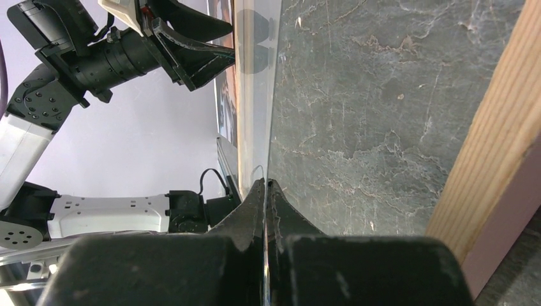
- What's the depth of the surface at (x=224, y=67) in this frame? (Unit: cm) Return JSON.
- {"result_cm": 37.7}
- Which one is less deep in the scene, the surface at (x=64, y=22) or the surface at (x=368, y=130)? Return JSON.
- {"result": "surface at (x=368, y=130)"}
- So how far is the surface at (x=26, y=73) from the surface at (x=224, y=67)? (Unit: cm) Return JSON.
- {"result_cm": 59.1}
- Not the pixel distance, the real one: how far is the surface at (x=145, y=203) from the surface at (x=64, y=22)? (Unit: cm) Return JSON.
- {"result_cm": 34.2}
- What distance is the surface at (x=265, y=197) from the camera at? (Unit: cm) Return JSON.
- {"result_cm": 11.3}
